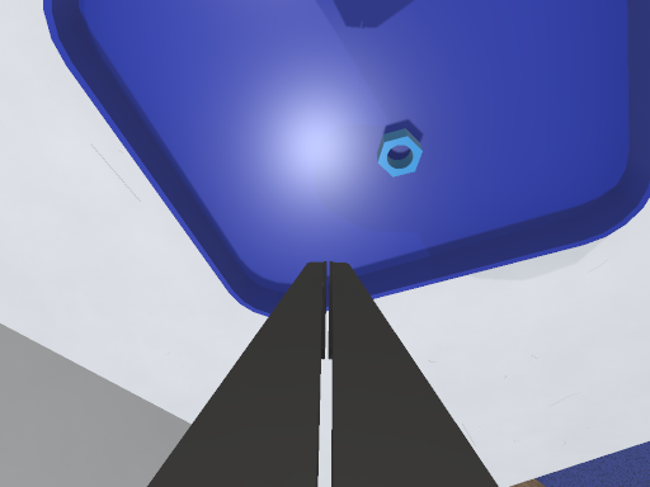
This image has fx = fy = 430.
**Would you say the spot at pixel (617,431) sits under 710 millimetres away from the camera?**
Yes.

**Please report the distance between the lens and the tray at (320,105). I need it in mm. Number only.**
208

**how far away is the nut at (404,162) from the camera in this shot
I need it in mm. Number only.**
218

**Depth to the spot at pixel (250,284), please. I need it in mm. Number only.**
274

